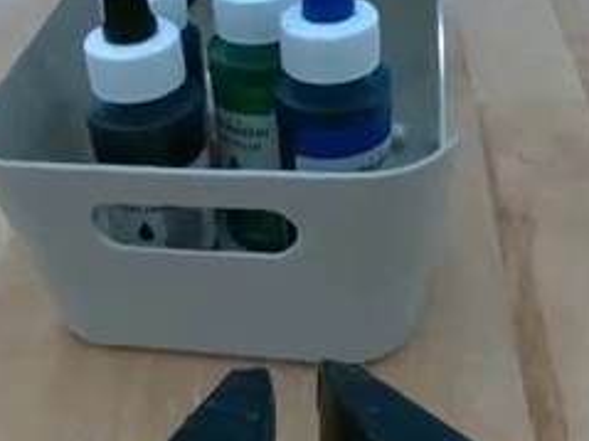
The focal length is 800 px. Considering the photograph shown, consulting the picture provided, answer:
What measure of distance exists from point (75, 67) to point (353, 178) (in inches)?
5.03

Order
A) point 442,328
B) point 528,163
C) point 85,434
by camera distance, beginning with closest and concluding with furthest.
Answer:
point 85,434
point 442,328
point 528,163

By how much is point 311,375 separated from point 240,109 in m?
0.084

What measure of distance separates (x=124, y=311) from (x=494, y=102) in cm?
20.1

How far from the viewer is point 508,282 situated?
0.275 metres

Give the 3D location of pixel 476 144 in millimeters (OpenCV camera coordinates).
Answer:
(74, -31, 337)

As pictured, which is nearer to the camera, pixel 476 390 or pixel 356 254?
pixel 356 254

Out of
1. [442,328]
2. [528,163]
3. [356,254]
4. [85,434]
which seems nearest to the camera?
[356,254]

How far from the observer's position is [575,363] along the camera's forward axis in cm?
24.7

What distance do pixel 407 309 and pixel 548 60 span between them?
0.652 ft

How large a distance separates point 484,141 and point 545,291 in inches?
3.46

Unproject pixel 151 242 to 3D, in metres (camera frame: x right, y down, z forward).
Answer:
(-0.041, 0.006, 0.223)

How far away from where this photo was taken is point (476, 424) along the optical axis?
232 millimetres

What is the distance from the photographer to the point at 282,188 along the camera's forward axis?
194 millimetres

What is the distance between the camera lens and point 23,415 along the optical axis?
0.787 feet

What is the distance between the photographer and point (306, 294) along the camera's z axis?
0.225 meters

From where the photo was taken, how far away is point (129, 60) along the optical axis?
20.8 cm

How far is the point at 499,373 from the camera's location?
246 mm

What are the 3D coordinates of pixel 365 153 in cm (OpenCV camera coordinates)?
(1.9, -1.8, 22.3)

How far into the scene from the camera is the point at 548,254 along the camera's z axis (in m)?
0.284

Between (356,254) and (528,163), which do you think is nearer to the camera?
(356,254)

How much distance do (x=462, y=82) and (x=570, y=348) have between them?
6.29 inches

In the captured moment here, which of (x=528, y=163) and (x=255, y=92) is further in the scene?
(x=528, y=163)
